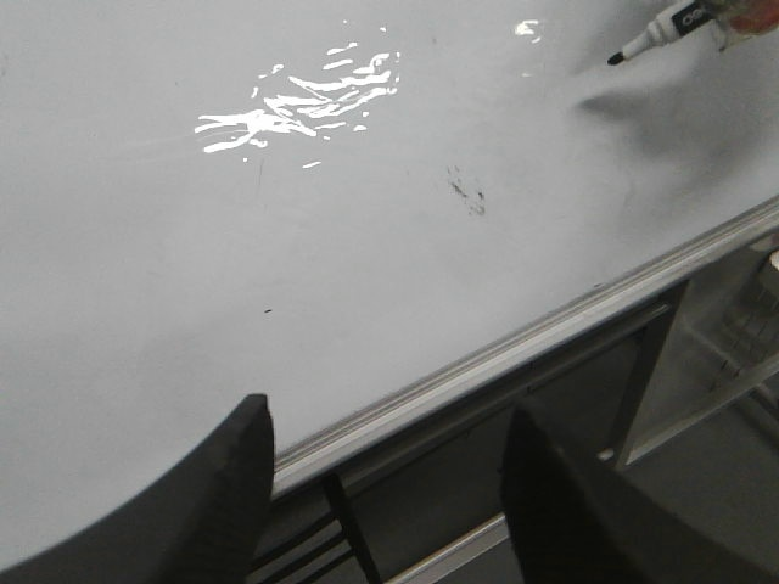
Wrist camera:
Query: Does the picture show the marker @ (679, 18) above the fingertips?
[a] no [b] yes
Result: b
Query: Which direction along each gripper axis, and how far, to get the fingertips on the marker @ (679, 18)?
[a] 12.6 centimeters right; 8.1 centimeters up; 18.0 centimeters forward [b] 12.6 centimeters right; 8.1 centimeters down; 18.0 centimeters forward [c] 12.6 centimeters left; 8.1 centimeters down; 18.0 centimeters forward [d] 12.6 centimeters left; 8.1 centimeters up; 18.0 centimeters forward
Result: a
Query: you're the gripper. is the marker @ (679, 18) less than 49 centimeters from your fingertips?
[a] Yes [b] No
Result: a
